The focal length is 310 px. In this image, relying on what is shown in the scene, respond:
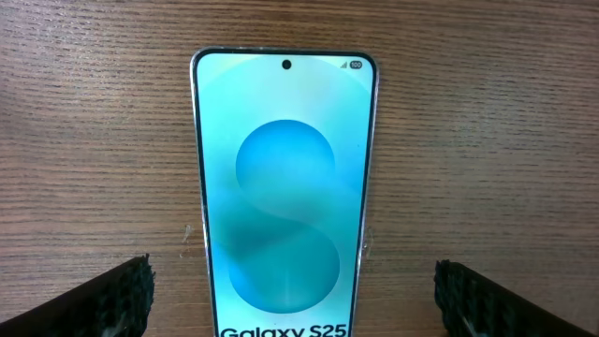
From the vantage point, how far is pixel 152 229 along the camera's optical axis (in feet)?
0.450

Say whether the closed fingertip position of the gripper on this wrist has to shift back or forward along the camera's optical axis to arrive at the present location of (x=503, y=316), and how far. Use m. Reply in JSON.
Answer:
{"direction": "back", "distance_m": 0.026}

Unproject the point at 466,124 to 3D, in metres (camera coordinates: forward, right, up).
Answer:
(0.137, 0.075, 0.021)

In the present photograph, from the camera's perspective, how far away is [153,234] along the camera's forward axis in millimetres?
138

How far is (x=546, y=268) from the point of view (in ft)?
0.553

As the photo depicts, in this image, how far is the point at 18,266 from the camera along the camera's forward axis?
0.136m

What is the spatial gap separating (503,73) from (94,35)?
0.545 ft

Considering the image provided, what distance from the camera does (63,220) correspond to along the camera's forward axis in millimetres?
132

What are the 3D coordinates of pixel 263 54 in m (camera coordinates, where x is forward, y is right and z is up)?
(0.111, -0.013, 0.042)

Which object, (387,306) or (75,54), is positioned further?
(387,306)

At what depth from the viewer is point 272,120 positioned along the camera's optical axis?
0.389ft

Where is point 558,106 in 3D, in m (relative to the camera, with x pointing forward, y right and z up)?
(0.138, 0.119, 0.029)

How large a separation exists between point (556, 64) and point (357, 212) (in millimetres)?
109

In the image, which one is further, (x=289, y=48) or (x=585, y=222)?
(x=585, y=222)

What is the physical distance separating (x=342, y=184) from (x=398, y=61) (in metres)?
0.056

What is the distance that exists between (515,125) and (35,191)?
21.4 centimetres

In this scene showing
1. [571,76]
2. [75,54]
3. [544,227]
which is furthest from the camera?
[544,227]

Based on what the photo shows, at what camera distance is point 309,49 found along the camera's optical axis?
120 mm

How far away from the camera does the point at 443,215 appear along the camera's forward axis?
150 mm

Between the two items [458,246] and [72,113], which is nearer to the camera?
[72,113]

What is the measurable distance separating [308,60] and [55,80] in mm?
97

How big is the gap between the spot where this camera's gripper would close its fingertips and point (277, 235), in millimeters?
41

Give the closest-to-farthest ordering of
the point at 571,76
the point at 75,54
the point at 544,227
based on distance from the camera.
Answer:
the point at 75,54 → the point at 571,76 → the point at 544,227

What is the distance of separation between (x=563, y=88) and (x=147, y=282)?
18.6 cm

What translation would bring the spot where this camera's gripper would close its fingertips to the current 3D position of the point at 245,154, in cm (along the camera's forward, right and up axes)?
(2.7, -2.1, 4.0)

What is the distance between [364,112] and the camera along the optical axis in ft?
0.395

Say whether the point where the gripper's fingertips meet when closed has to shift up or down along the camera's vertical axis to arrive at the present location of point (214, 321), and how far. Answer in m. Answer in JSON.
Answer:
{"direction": "down", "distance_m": 0.041}
